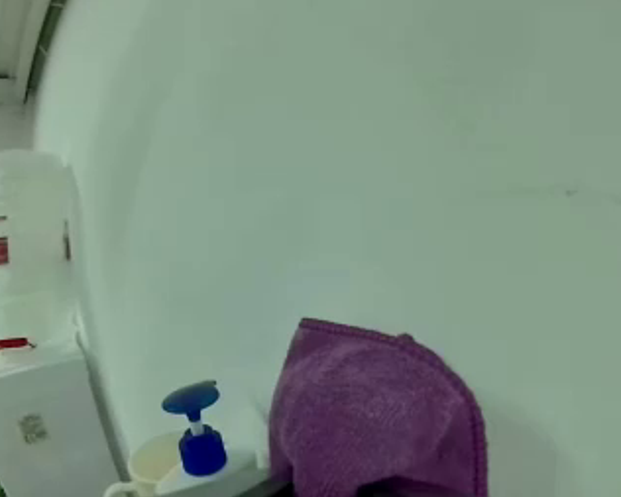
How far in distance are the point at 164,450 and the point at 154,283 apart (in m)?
0.176

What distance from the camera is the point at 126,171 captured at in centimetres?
35.6

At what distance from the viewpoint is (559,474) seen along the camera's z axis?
7.9 centimetres

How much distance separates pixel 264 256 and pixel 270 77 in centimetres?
11.8

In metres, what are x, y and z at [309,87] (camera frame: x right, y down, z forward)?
(-0.001, -0.094, 0.171)

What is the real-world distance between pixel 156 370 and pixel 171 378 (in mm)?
45

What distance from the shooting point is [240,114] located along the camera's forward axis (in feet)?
0.687

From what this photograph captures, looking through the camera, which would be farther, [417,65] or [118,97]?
[118,97]

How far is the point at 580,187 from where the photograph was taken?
8.9 centimetres

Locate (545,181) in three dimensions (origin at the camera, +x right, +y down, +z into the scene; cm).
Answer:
(8.8, -3.0, 9.8)

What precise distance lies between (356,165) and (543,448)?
15.8cm

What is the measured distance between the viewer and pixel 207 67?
24.0 centimetres

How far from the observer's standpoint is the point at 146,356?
0.340m

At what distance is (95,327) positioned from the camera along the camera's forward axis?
1.708ft

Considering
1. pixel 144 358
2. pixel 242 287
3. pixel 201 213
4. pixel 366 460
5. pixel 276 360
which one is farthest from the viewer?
pixel 144 358

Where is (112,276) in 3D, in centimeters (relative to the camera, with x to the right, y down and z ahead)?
(-29.8, 2.9, 40.7)

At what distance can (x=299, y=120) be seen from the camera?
175 mm

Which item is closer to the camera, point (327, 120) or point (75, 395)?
point (327, 120)

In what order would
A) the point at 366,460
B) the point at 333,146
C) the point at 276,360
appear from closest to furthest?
the point at 366,460 → the point at 333,146 → the point at 276,360

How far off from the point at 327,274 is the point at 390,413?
9.0cm

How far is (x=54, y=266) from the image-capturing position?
23.97 inches

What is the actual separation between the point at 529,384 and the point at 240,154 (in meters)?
0.214

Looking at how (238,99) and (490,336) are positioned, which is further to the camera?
(238,99)
